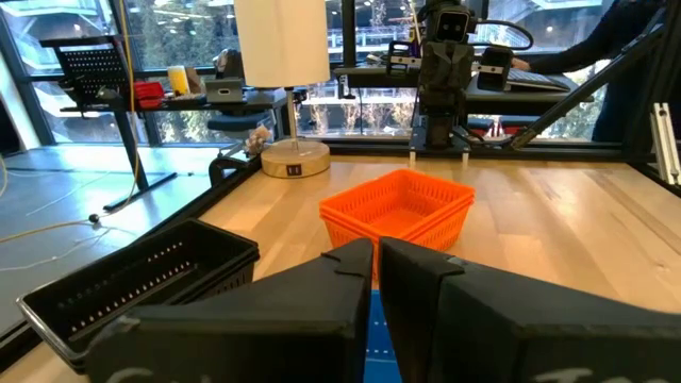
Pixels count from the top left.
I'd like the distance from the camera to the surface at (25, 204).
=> 2721 millimetres
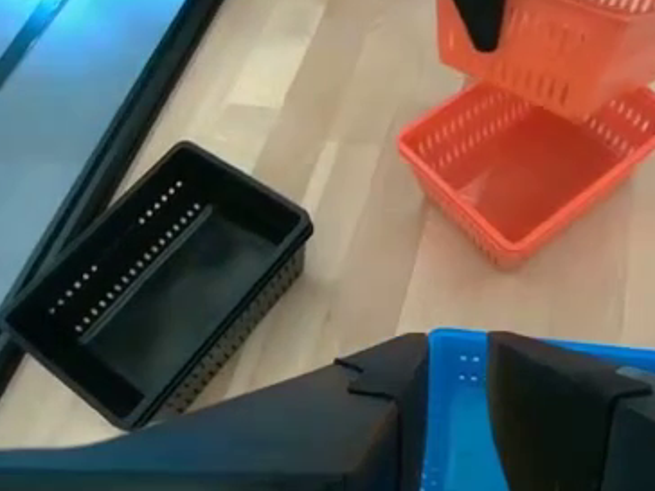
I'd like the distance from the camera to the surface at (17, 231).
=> 1677 millimetres
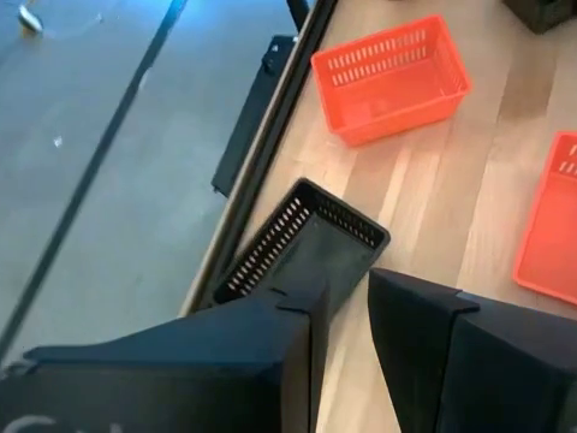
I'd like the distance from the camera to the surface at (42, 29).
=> 2439 millimetres
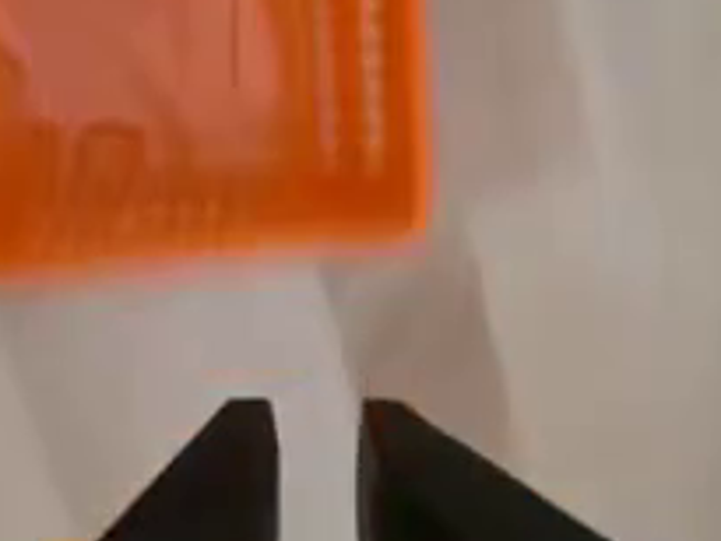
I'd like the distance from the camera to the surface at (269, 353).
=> 336 millimetres
